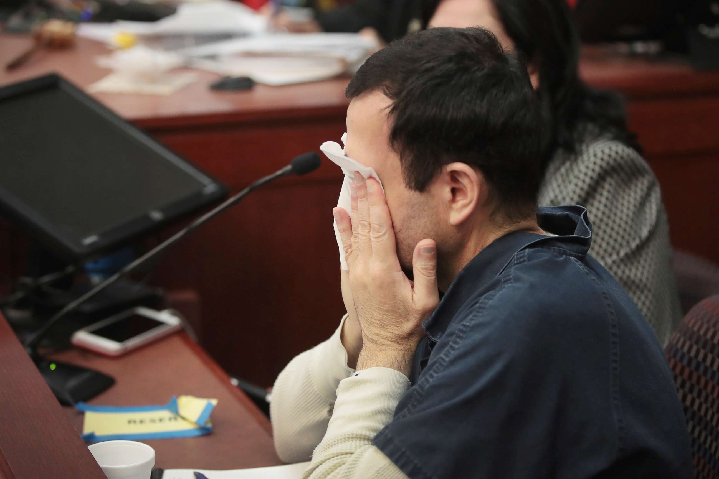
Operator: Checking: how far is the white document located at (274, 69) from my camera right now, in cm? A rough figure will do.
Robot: The white document located at (274, 69) has a depth from the camera of 204 cm.
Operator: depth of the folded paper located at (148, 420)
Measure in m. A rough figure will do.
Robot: From where the picture was taken, the folded paper located at (148, 420) is about 1.31 m away.
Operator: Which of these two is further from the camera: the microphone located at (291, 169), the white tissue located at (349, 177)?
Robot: Checking the microphone located at (291, 169) against the white tissue located at (349, 177), the farther from the camera turns out to be the microphone.
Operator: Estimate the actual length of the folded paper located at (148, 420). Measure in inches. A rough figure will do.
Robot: The object referred to as the folded paper located at (148, 420) is roughly 5 in long.
